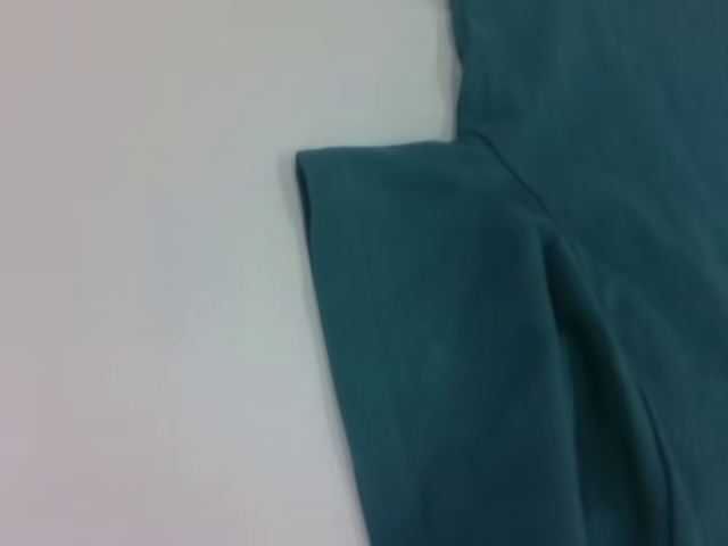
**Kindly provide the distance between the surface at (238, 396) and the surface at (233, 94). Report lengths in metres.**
0.121 m.

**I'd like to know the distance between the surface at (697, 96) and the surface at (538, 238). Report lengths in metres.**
0.154 m.

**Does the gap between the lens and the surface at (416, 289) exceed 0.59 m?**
No.

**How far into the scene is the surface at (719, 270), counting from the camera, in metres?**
0.295 m.

